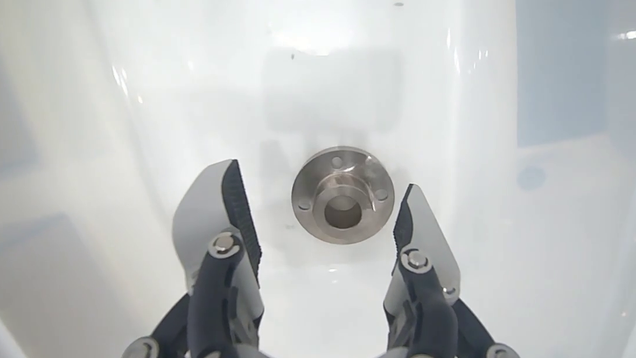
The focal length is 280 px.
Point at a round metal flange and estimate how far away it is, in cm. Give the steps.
Pixel: (343, 191)
Opposite edges: (291, 195), (394, 195)
Apparent span = 394 - 291 = 103 px
Actual span ≈ 5.4 cm
Distance from the camera = focal length × actual span / apparent span = 280 × 5.4 / 103 = 14.7 cm
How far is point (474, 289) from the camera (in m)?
0.183
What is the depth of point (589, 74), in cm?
13.1
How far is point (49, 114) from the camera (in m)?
0.155
